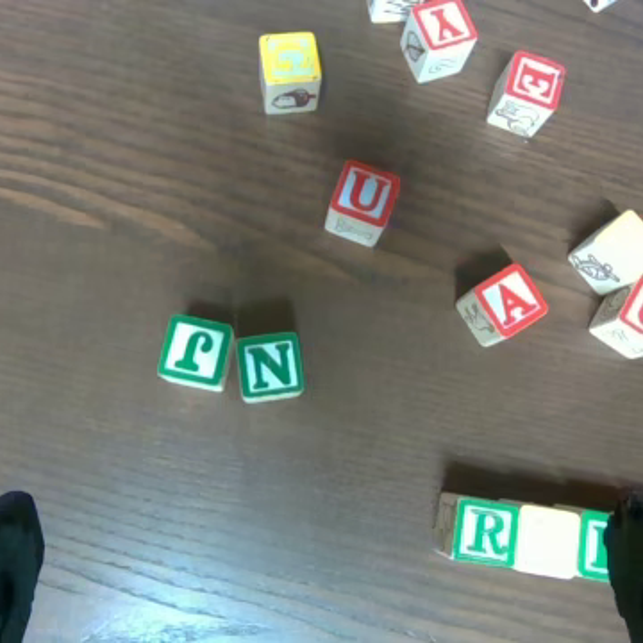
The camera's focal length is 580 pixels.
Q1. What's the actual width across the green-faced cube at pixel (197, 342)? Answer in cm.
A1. 3.0 centimeters

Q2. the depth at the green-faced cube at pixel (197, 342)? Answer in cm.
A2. Somewhere near 27.3 centimeters.

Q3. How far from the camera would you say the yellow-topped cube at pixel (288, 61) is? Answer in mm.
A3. The depth is 306 millimeters.

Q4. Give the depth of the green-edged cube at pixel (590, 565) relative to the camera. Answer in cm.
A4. Estimated at 26.8 centimeters.

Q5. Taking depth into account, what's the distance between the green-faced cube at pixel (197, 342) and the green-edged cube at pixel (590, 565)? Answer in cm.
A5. Roughly 21.1 centimeters in a straight line.

